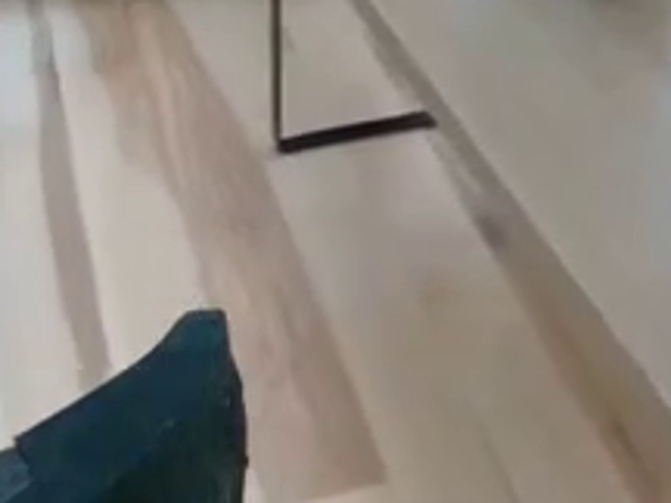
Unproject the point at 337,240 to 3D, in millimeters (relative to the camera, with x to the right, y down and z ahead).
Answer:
(2, -6, 475)

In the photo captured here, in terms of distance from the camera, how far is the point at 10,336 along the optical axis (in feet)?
1.399

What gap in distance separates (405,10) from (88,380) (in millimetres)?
192

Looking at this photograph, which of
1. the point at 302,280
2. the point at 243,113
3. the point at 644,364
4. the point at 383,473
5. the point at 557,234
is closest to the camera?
the point at 644,364

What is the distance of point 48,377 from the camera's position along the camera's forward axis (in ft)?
1.348

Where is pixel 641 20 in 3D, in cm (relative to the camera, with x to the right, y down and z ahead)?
(11.0, -8.3, 35.1)

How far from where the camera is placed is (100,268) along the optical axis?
1.498ft

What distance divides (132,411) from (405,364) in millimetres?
343

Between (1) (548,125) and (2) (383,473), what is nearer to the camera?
(1) (548,125)

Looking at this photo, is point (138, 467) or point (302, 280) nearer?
point (138, 467)

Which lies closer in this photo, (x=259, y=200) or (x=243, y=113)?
(x=259, y=200)

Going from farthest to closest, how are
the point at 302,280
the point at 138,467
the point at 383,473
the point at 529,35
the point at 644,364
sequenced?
1. the point at 302,280
2. the point at 383,473
3. the point at 529,35
4. the point at 644,364
5. the point at 138,467

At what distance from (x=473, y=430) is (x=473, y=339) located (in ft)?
0.155

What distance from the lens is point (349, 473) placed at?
38.3 centimetres

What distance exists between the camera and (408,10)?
13.77 inches

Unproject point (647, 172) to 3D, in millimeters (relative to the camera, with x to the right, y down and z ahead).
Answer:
(92, -23, 289)

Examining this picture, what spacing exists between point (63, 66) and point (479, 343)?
29.1cm

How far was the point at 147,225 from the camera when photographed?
0.478 m

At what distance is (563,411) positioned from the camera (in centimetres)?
40.6

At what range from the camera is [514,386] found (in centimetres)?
41.4

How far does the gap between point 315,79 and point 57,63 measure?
14.4 centimetres

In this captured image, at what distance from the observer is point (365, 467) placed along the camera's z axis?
15.17 inches

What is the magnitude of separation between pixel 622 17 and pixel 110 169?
0.268 metres
